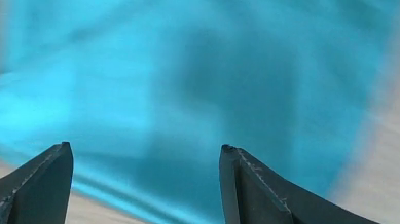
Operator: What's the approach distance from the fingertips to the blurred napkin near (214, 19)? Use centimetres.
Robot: 8.4
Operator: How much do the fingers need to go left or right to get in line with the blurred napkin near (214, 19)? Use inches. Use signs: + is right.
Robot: +1.3
